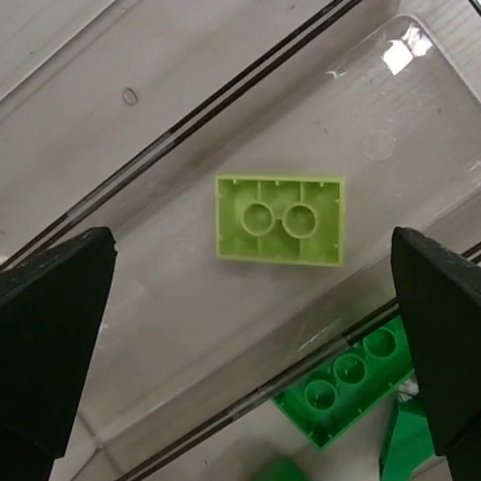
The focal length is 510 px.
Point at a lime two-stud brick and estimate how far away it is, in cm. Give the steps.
Location: (271, 218)
Opposite edges: (216, 217), (343, 222)
Span in the image = sqrt((343 - 216)^2 + (222 - 217)^2) = 127 px
Actual span ≈ 4.7 cm
Distance from the camera = focal length * actual span / span in the image = 510 * 4.7 / 127 = 18.9 cm
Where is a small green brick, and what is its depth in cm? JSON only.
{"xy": [333, 397], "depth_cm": 20.1}
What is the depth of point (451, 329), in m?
0.099
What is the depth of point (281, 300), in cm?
21.4
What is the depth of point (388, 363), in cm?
19.7
